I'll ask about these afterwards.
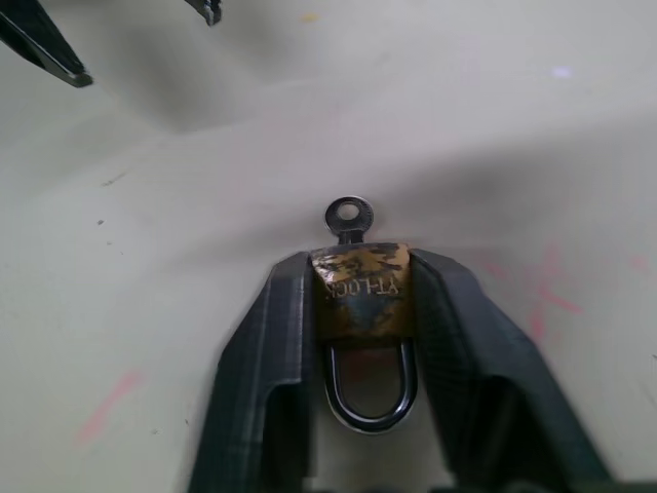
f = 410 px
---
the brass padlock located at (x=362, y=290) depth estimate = 3.5in
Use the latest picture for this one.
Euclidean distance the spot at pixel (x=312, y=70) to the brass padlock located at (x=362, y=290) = 3.2in
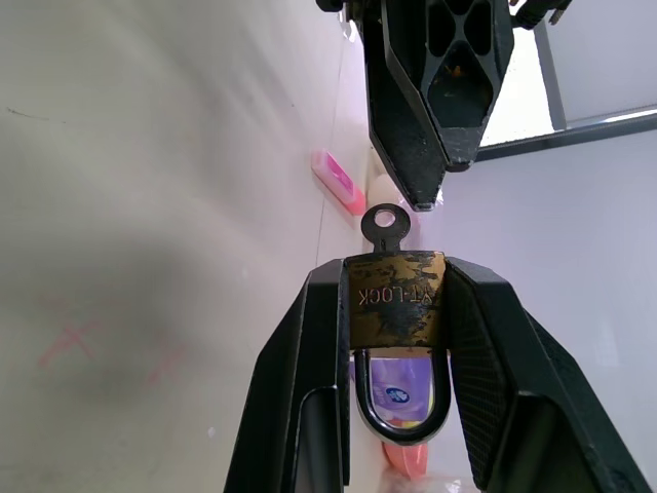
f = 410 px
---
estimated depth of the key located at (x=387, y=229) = 4.1in
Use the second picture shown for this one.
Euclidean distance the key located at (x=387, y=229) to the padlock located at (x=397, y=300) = 0.9in
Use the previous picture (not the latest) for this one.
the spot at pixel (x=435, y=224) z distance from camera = 4.3in
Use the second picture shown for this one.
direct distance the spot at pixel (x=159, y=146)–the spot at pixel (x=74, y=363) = 3.7in
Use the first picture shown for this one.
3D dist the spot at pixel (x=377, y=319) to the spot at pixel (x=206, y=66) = 3.9in
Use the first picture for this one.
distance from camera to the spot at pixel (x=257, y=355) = 2.5in
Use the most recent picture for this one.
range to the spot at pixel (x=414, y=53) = 3.5in
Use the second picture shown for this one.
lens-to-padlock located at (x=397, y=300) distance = 3.5in
